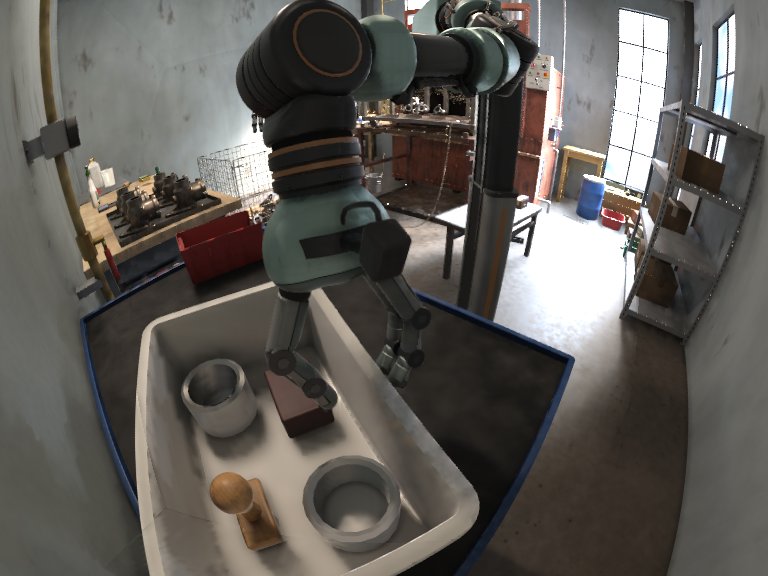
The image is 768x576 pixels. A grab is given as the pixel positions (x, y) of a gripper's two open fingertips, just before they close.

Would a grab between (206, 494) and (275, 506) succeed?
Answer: Yes

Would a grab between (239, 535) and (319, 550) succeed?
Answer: No

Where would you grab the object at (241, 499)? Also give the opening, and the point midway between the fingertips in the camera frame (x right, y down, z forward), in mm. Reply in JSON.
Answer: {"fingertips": [[217, 524], [262, 479]], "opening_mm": 52, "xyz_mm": [-106, 158, 187]}

